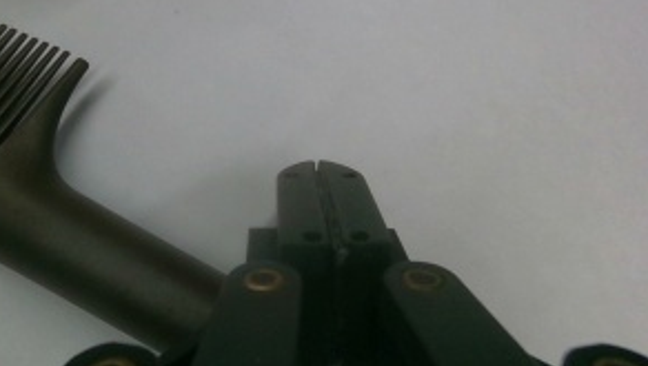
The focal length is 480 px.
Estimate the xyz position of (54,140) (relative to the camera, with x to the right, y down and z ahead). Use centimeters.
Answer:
(-6.1, -1.0, 10.2)

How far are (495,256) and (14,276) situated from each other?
0.370 feet

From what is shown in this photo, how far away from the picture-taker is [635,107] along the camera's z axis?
16.1cm

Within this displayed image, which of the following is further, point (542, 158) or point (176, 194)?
point (542, 158)

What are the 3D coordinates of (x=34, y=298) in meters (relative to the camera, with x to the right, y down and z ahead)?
(-0.059, 0.024, 0.092)

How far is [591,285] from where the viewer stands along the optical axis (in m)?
0.135

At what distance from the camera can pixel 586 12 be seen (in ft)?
0.553

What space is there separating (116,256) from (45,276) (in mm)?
24

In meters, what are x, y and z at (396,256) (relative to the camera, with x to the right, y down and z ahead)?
(0.012, 0.012, 0.081)

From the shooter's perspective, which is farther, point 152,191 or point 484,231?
point 484,231

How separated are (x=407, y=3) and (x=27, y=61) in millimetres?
106

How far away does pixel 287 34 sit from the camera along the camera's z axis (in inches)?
5.11

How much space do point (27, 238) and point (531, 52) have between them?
14.8 cm

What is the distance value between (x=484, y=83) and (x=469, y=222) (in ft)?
0.144

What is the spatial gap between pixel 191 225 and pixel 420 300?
5.8 cm

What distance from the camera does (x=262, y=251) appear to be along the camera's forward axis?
0.083 metres

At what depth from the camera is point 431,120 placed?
0.136 meters

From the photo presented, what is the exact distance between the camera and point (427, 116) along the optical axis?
0.135 m

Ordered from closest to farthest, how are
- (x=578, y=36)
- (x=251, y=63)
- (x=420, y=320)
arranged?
(x=420, y=320)
(x=251, y=63)
(x=578, y=36)

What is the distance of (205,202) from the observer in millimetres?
109

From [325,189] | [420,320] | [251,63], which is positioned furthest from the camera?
[251,63]

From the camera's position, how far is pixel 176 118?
0.113 m

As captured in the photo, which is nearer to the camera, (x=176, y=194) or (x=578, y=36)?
(x=176, y=194)
